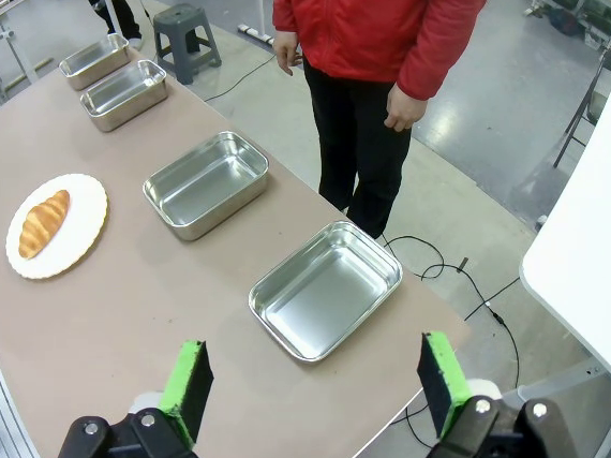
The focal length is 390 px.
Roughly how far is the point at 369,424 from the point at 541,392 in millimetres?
649

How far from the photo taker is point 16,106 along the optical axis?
2.706 feet

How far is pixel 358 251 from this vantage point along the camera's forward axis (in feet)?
1.80

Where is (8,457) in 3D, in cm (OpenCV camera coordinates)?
(-57.2, 43.8, 49.0)

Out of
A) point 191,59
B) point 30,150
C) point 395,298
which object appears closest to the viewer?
point 395,298

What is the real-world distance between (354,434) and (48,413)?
1.426 ft

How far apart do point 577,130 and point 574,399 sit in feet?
5.79

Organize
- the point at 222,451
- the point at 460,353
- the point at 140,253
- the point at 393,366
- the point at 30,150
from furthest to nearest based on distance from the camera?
the point at 460,353 > the point at 30,150 > the point at 140,253 > the point at 393,366 > the point at 222,451

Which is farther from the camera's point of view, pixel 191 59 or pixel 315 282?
pixel 191 59

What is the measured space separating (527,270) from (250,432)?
1.603ft

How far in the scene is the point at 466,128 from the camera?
204.4cm

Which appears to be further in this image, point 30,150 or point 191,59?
point 191,59

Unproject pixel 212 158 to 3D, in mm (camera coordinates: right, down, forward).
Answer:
(-159, -122, 646)

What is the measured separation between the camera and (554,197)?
1.76m

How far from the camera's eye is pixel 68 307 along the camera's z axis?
0.52 m

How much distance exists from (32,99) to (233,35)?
2.10 m

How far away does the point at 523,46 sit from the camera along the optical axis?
2611 mm

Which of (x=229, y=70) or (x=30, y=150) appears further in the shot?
(x=229, y=70)

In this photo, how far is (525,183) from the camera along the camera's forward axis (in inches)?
71.56

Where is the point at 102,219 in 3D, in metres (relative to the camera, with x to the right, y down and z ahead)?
(-0.342, -0.018, 0.593)

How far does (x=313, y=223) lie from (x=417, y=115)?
406mm

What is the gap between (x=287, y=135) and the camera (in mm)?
2006

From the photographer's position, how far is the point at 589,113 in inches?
63.08
